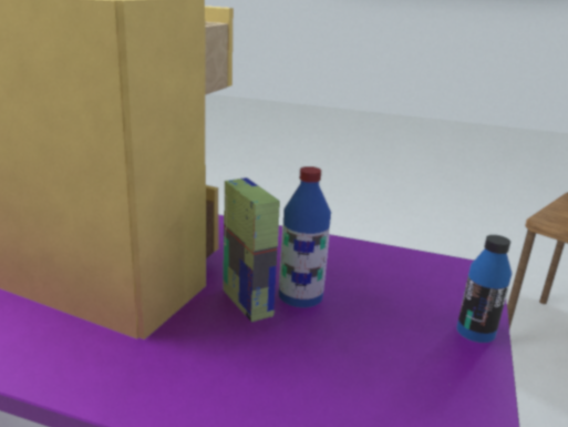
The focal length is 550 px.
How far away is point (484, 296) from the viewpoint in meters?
0.731

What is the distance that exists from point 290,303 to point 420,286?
21.8 centimetres

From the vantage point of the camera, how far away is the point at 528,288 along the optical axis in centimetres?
231.6

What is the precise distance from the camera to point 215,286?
33.28 inches

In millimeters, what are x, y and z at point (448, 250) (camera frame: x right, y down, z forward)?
(756, 171, 2601)

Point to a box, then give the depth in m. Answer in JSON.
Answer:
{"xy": [250, 246], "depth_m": 0.726}

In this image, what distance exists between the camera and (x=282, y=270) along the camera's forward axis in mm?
803

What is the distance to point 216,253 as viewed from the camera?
0.945 meters

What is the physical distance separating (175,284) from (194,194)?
0.417ft

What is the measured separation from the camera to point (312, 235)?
76.2 centimetres

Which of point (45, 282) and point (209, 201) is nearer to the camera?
point (45, 282)

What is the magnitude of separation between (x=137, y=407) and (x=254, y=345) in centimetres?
17.4

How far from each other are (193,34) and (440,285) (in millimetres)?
532

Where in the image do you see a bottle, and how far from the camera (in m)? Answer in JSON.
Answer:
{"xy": [486, 291], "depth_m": 0.727}

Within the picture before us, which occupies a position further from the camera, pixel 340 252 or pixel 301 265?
pixel 340 252

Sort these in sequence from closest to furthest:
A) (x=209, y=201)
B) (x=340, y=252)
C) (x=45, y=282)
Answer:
(x=45, y=282) → (x=209, y=201) → (x=340, y=252)

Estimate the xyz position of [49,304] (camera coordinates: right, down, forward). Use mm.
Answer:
(-333, 129, 766)

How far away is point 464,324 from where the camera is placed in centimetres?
76.1

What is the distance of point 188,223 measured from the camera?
759mm
